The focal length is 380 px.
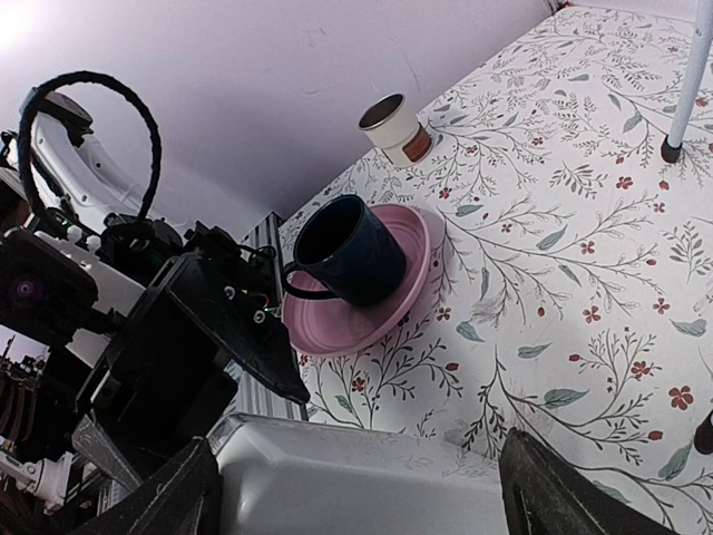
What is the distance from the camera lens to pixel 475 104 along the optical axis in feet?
1.645

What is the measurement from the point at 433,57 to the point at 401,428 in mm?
627

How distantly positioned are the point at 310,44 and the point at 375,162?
0.240m

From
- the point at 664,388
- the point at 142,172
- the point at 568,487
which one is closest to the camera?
the point at 568,487

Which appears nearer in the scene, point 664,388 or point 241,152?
point 664,388

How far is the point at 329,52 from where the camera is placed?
582 millimetres

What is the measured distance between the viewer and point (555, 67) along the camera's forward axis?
43.3cm

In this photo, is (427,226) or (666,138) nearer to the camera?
(666,138)

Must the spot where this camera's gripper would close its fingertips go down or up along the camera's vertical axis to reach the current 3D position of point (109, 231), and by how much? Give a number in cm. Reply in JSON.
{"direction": "up", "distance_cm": 7.9}

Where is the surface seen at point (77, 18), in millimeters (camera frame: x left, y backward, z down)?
(465, -415, -409)

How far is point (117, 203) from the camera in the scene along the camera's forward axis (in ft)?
0.959

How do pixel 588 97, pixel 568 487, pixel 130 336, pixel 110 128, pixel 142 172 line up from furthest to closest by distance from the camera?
pixel 142 172, pixel 110 128, pixel 588 97, pixel 130 336, pixel 568 487

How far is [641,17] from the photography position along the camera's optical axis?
373 millimetres

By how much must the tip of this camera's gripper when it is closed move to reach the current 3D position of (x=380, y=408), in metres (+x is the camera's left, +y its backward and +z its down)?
(-0.018, -0.223, 0.072)

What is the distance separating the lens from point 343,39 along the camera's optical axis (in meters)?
0.573

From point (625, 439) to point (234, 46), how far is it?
695mm

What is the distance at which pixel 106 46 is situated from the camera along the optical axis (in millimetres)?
463

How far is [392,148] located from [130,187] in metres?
0.339

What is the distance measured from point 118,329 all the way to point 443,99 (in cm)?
56.2

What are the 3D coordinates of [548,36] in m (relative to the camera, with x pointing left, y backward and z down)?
(-0.313, -0.493, -0.377)

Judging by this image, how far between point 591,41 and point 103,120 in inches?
31.49

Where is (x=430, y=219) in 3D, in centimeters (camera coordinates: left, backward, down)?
(-8.1, -42.0, -5.2)

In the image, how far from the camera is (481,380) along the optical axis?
0.273 m

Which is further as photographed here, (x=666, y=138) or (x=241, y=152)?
(x=241, y=152)

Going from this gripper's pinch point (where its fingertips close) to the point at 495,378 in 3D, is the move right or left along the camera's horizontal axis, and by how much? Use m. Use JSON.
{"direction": "right", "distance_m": 0.102}

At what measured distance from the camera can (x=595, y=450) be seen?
7.45 inches

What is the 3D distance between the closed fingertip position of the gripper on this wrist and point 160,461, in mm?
105
